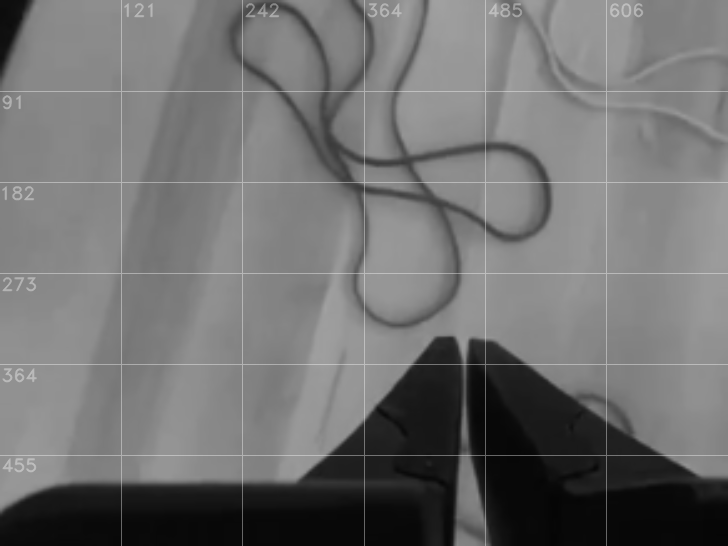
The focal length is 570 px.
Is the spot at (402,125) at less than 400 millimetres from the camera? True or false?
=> True
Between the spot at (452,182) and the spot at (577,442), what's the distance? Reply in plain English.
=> Going straight from the spot at (452,182) to the spot at (577,442) covers 154 millimetres.
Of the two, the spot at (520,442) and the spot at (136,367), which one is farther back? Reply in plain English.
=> In this photo, of the spot at (520,442) and the spot at (136,367), the more distant one is the spot at (136,367).
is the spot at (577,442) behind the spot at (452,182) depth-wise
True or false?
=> False
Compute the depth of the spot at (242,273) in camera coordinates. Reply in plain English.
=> The camera's distance to the spot at (242,273) comes out to 209 millimetres.
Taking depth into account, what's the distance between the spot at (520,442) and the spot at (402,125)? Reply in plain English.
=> Between the spot at (520,442) and the spot at (402,125), the distance is 164 millimetres.
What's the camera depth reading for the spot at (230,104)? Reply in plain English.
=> The estimated depth of the spot at (230,104) from the camera is 221 millimetres.
